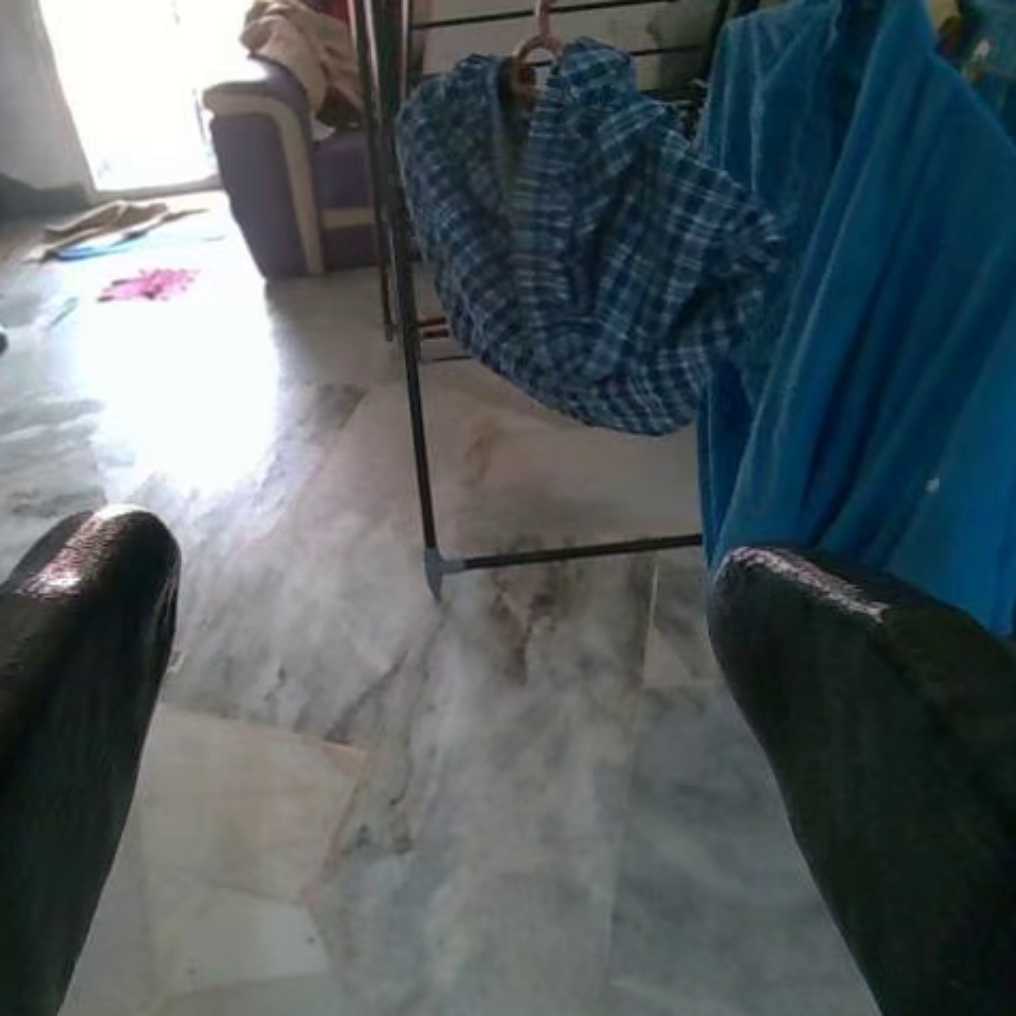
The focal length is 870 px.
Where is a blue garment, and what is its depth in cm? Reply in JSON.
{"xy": [598, 261], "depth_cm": 57.9}
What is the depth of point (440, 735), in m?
1.043
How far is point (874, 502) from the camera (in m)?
0.681
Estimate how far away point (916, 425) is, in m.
0.644
